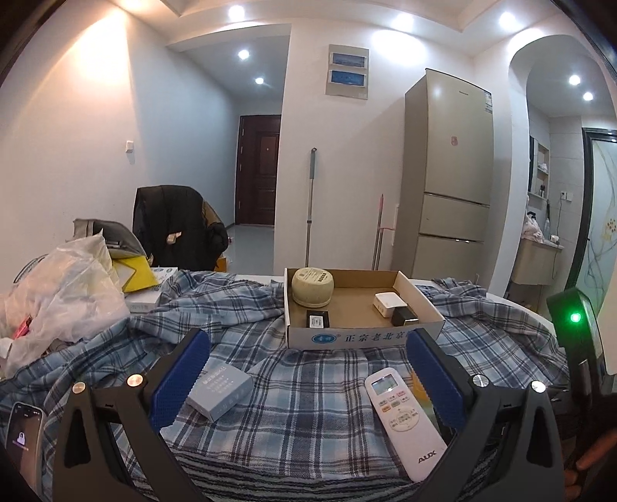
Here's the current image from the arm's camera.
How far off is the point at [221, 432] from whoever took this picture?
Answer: The camera is 164 millimeters from the point at [221, 432].
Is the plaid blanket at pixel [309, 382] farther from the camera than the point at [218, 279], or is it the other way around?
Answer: Probably the point at [218, 279].
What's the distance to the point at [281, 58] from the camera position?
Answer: Somewhere near 2018 millimeters.
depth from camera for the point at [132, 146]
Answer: Maybe 1387 millimeters.
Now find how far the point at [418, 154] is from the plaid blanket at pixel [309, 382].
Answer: ~1485 millimeters
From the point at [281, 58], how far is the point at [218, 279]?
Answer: I get 2874 millimeters.
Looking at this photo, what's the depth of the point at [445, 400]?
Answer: It's roughly 64 millimeters from the lens.
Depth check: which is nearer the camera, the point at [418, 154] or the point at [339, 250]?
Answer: The point at [418, 154] sits closer.
